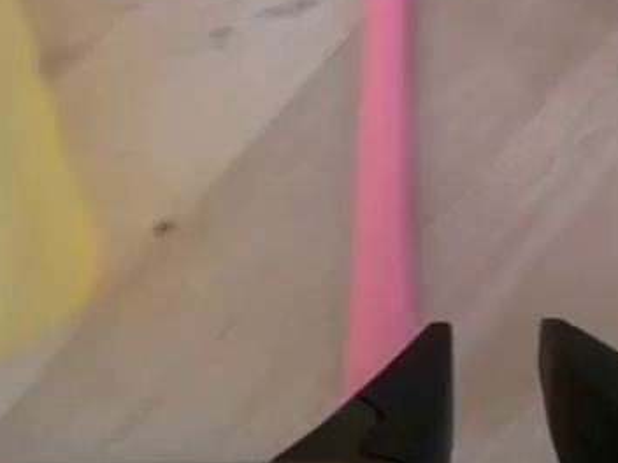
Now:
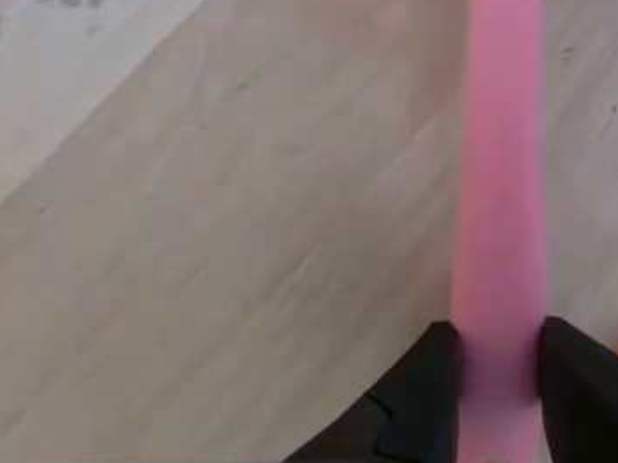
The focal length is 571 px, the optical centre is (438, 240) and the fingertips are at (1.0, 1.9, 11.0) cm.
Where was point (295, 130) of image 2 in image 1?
[442, 108]
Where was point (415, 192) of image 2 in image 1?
[534, 165]
